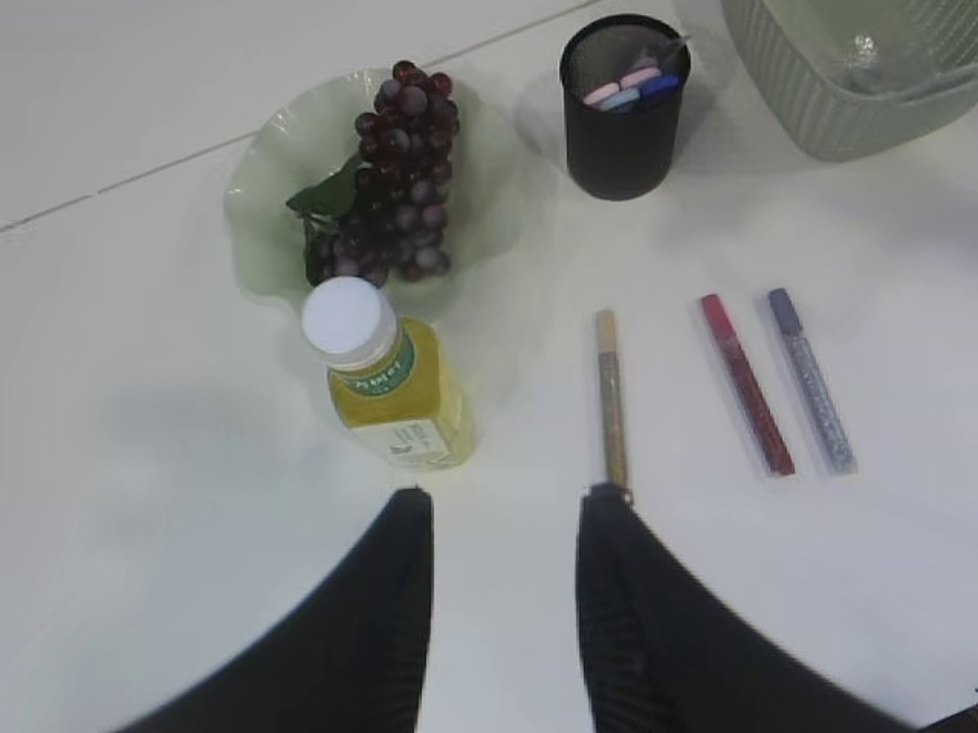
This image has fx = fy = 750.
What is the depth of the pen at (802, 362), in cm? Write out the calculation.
True size: about 12.8 cm
Endpoints: (773, 290), (847, 473)
Apparent size = sqrt((847 - 773)^2 + (473 - 290)^2) = 197 px
Distance = focal length * true size / apparent size = 750 * 12.8 / 197 = 48.7 cm
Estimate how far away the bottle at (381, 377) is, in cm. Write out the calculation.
True size: about 6.2 cm
Endpoints: (333, 401), (441, 349)
Apparent size = sqrt((441 - 333)^2 + (401 - 349)^2) = 120 px
Distance = focal length * true size / apparent size = 750 * 6.2 / 120 = 38.8 cm
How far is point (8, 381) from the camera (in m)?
0.58
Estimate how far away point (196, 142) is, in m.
0.64
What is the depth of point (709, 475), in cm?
48.4
